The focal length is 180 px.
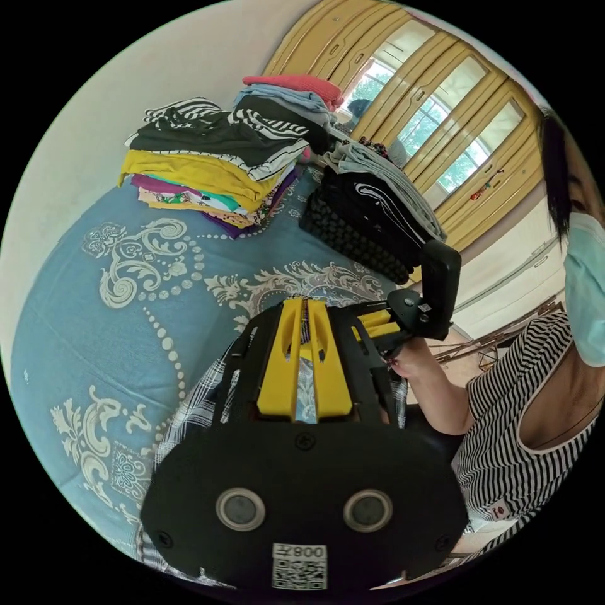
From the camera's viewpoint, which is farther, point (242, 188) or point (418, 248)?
point (418, 248)

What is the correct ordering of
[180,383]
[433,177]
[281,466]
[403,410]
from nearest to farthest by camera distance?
[281,466] < [180,383] < [403,410] < [433,177]

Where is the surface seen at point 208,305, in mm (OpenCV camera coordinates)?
(-212, -4, 353)

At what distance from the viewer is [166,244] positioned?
36.1 cm

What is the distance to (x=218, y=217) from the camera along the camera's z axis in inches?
16.89

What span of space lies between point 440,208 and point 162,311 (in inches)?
72.45

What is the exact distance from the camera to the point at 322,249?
0.581 meters

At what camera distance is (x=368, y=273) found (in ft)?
2.063

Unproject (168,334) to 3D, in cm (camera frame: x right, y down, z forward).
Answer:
(-27.7, 5.5, 29.3)

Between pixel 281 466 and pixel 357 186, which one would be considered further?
pixel 357 186

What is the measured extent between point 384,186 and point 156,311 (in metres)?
0.675

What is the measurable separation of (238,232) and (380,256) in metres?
0.485

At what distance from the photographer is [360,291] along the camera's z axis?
1.864 feet

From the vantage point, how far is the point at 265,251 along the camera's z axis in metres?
0.481

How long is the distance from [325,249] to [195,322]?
45.8 cm

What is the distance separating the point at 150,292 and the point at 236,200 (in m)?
0.279

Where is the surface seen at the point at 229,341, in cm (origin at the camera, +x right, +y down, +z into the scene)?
(-15.7, 6.8, 34.1)

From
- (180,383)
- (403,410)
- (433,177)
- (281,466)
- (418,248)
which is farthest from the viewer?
(433,177)

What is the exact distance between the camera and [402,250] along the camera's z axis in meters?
0.587

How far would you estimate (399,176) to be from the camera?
0.390 meters

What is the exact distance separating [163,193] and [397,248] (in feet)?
2.557

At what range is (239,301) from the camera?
387 millimetres

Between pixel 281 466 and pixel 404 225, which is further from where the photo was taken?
pixel 404 225
